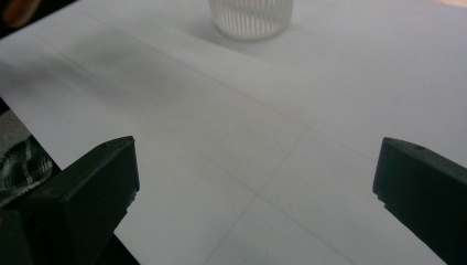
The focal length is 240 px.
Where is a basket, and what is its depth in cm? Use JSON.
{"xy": [250, 16], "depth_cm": 31.5}
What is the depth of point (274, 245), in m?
0.199
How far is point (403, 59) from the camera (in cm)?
30.3
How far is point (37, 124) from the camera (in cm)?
32.0
